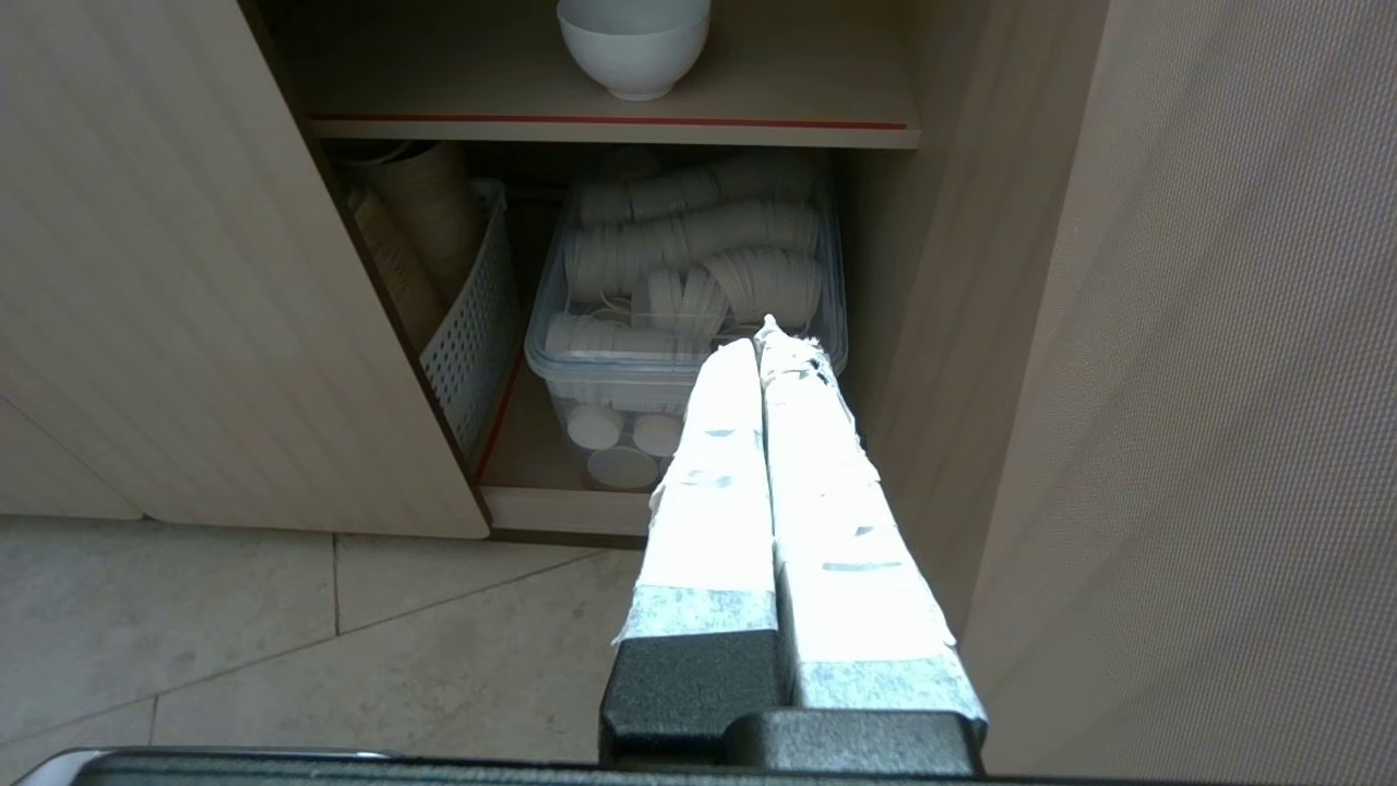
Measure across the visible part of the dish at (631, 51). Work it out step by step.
True span ≈ 10.3 cm
Edge pixels: (568, 51), (703, 51)
Span in pixels = 703 − 568 = 135 px
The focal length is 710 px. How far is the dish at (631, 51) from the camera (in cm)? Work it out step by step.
Depth = focal length × true span ÷ span in pixels = 710 × 10.3 ÷ 135 = 54.2 cm
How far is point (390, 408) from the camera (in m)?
0.636
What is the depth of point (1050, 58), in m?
0.316
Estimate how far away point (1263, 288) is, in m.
0.206
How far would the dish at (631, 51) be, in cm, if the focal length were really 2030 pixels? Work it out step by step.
Depth = focal length × true span ÷ span in pixels = 2030 × 10.3 ÷ 135 = 154.9 cm
